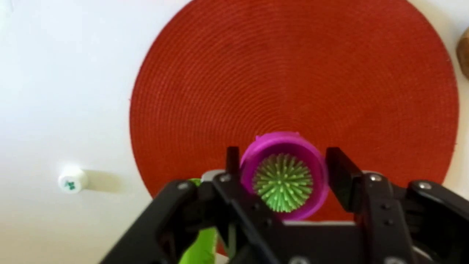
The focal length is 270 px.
The white cap @ 72,178 lies, in relation to the purple cup, on the left side of it in the image.
the purple cup is the destination; in depth from the camera, the white cap @ 72,178 goes closer
toward the green spiky ball, the camera-relative depth direction for the white cap @ 72,178: closer
Compared with the green spiky ball, the white cap @ 72,178 sits to the left in the photo.
